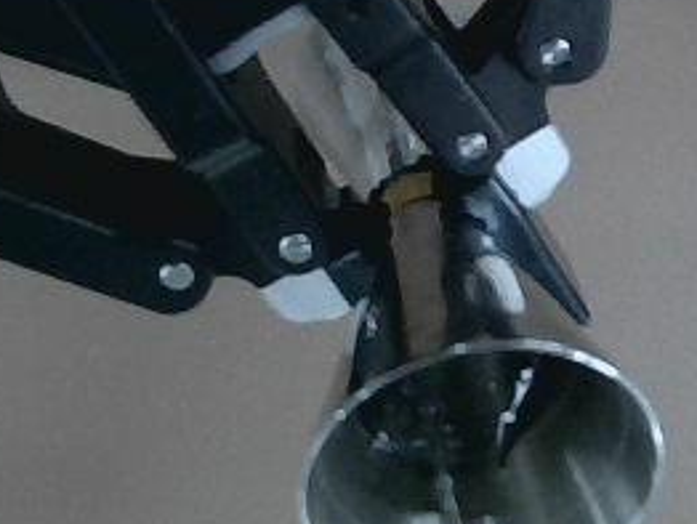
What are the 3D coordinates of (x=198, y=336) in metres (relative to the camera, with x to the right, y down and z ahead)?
(-0.048, 0.024, 0.406)

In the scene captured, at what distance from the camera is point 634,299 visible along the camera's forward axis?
411mm

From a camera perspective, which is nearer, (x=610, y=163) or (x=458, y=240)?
(x=458, y=240)

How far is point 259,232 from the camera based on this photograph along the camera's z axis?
0.641 feet

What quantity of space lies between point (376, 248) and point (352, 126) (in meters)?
0.035

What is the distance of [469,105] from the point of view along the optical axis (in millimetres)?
186

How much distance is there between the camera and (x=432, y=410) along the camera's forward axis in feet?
0.574

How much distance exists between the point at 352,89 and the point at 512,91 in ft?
0.141

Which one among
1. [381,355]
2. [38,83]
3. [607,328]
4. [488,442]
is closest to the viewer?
[381,355]

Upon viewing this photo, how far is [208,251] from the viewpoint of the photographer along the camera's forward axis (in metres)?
0.198

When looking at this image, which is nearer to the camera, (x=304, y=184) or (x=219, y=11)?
(x=219, y=11)

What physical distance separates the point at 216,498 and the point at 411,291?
0.266 metres

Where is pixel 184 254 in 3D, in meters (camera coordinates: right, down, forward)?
(-0.025, -0.001, 0.197)

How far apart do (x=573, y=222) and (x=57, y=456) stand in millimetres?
185

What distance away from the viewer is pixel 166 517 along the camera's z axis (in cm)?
42.1

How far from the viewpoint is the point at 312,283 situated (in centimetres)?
20.3

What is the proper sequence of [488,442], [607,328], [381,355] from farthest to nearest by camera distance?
1. [607,328]
2. [488,442]
3. [381,355]

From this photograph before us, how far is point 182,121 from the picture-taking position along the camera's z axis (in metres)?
0.181

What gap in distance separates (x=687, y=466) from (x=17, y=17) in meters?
0.319

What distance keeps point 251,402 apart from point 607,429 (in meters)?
0.255

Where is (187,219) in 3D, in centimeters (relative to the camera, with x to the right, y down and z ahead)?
(-2.6, -0.7, 20.1)

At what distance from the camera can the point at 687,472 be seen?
427 mm

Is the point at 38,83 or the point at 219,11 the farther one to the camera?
the point at 38,83
